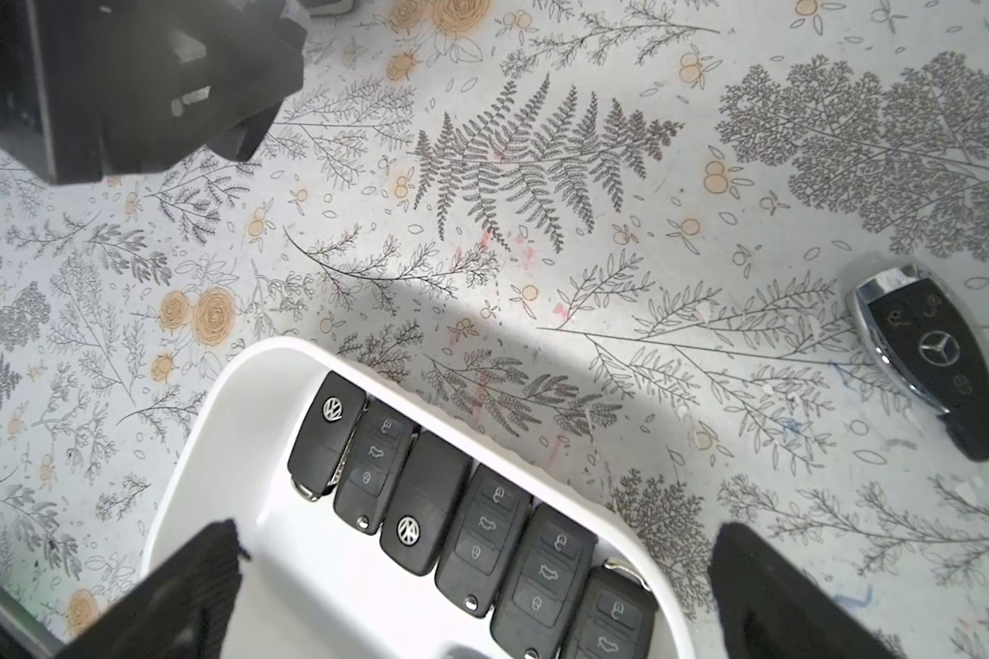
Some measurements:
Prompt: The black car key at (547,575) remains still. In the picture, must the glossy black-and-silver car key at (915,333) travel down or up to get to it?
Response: down

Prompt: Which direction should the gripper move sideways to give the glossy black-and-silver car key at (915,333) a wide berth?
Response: left

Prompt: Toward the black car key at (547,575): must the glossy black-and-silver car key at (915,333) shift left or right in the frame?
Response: left

